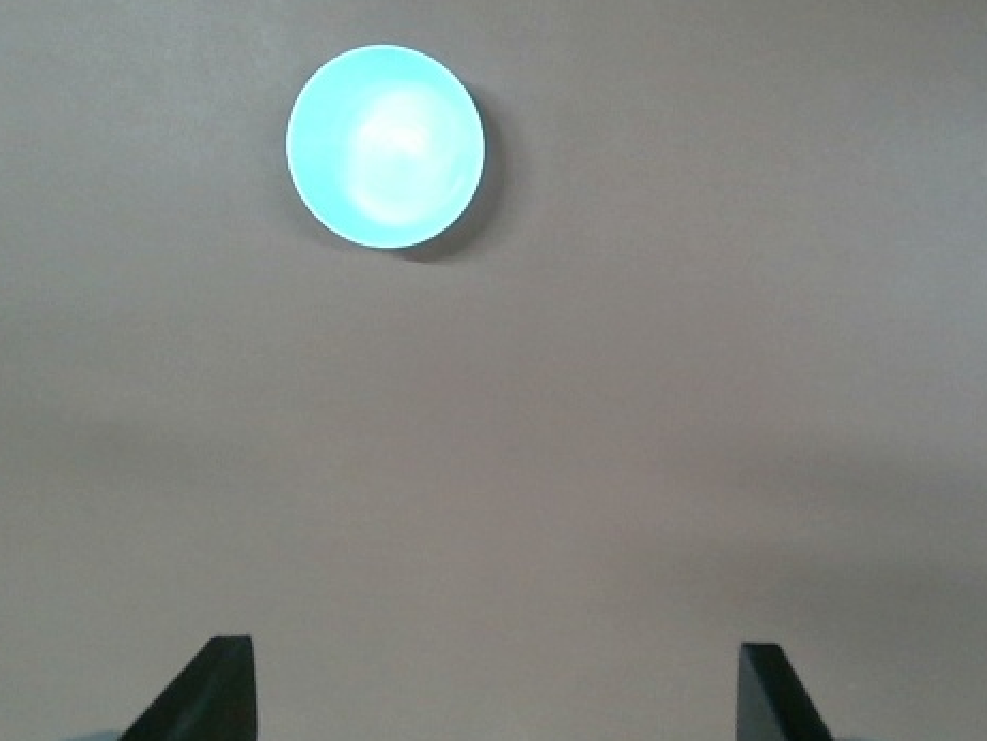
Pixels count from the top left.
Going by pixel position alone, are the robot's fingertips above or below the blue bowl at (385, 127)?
Below.
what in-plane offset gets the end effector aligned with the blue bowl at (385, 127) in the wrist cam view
Left by 97 millimeters and up by 166 millimeters.
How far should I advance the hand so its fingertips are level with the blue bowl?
391 millimeters.
